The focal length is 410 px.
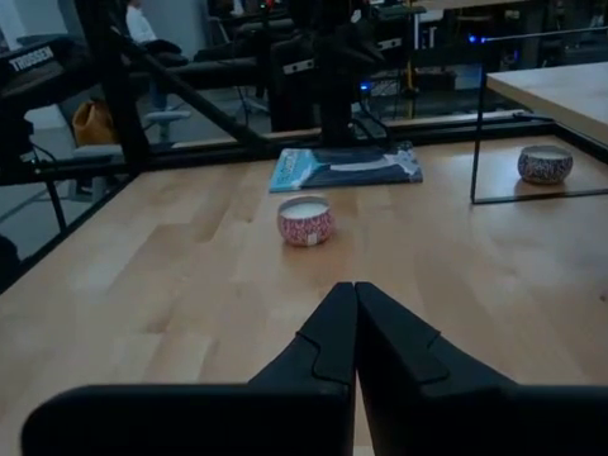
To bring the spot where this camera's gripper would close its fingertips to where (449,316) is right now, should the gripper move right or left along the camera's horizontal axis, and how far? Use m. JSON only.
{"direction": "right", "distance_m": 0.100}

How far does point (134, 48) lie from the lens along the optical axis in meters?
0.68

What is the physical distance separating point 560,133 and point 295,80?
457 mm

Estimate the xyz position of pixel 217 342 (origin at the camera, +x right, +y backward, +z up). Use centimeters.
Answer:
(-6.8, -32.4, -9.0)

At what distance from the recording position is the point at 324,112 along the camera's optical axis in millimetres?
689

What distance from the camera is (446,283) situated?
1.173ft

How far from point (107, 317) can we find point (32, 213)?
1.200ft

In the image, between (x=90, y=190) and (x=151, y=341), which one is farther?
(x=90, y=190)

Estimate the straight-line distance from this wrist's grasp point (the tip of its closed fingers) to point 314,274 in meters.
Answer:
0.29

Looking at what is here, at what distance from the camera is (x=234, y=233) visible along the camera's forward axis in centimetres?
48.9

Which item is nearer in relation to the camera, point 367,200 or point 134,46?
point 367,200

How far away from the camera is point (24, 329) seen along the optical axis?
367 millimetres

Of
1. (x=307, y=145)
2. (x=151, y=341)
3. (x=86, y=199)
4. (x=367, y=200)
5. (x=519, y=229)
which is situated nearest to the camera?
(x=151, y=341)

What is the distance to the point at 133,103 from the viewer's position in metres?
0.71

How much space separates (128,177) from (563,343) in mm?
681

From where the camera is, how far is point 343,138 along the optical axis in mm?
706

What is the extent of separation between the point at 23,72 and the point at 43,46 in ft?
0.19

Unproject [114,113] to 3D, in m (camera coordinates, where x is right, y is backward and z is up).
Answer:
(-0.321, -0.705, 0.195)

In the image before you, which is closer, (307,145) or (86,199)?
(86,199)

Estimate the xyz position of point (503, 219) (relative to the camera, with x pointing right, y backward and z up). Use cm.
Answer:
(21.9, -44.4, 0.9)

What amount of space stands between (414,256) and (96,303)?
307mm

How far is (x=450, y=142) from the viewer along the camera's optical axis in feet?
2.28

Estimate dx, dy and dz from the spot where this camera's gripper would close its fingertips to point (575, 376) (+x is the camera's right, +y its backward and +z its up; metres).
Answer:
(0.160, -0.146, -0.076)

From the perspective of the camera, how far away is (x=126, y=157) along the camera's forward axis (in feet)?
2.42

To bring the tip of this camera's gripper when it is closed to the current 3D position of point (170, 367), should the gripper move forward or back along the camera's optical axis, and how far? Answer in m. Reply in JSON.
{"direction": "forward", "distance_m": 0.195}

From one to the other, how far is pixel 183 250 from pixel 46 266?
15.6 centimetres

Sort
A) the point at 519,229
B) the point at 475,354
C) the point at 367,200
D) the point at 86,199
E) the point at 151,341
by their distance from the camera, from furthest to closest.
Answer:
the point at 86,199
the point at 367,200
the point at 519,229
the point at 151,341
the point at 475,354
